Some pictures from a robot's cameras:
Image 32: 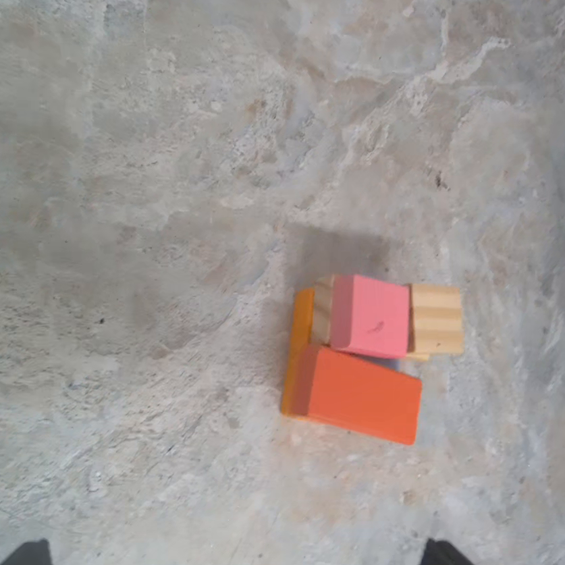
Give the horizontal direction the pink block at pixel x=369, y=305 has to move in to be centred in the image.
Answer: left
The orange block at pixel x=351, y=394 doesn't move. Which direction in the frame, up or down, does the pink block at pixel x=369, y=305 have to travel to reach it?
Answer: down
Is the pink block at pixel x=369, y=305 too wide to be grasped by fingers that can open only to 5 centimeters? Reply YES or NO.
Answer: NO
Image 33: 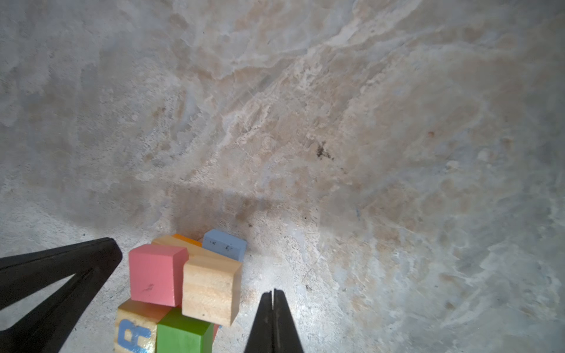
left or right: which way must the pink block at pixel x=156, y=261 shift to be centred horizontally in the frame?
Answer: right
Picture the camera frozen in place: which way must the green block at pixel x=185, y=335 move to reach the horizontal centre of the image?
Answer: right
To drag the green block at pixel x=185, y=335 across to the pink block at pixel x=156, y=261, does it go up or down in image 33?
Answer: up
